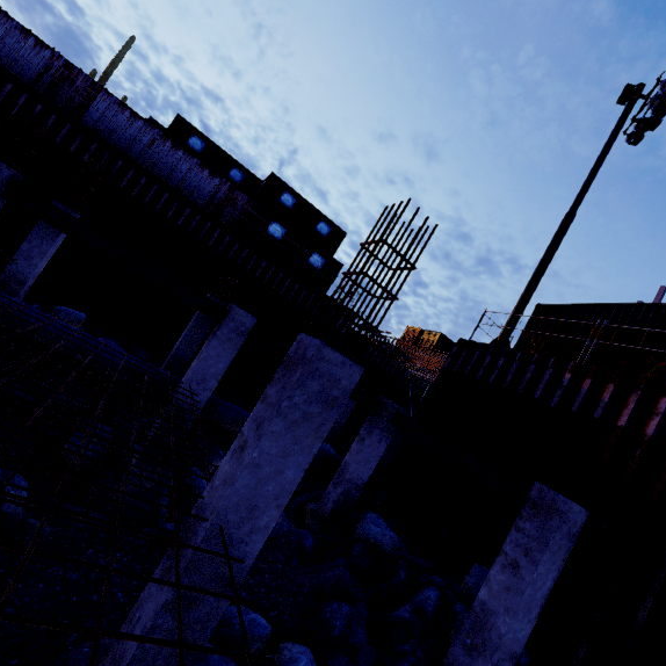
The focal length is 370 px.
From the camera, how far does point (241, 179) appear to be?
23970 mm

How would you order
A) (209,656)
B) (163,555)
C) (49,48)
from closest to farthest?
(209,656)
(163,555)
(49,48)

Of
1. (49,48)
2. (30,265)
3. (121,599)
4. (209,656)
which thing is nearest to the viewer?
(209,656)

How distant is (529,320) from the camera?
44.1 ft

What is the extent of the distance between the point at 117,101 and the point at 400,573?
2114 cm

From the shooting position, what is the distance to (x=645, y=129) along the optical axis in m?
14.0

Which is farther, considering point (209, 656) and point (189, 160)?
point (189, 160)

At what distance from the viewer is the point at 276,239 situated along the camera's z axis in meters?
20.5

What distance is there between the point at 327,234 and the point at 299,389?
21807 mm

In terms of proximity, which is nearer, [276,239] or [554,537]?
[554,537]

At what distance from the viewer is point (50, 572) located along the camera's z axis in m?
5.30

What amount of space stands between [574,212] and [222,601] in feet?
49.3

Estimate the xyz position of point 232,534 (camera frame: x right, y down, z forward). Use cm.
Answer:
(-97, 193, 355)

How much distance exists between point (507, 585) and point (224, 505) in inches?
196

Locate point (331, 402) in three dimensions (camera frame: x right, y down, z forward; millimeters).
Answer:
(-24, 705, 3793)

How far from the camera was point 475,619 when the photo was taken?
5932 mm

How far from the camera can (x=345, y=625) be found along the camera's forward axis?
646cm

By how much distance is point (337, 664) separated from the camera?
5.87 m

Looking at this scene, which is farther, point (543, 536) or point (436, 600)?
point (436, 600)

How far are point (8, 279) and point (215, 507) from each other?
36.1 ft

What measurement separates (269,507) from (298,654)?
299 cm

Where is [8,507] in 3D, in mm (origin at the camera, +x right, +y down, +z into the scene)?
(-4908, 2638, 5571)

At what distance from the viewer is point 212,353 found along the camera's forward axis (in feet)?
26.6
